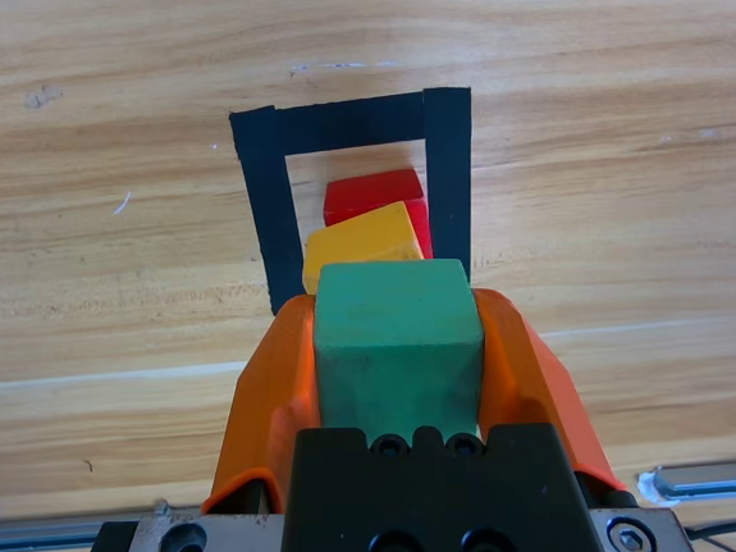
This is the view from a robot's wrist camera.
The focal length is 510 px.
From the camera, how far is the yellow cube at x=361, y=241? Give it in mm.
171 millimeters.

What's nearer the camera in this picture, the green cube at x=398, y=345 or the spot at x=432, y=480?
The spot at x=432, y=480.

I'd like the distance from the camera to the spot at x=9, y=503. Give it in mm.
326 millimeters.

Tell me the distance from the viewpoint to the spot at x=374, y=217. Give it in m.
0.181 meters.

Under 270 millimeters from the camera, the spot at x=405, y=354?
Yes.

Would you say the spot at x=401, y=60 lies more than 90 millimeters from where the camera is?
Yes.

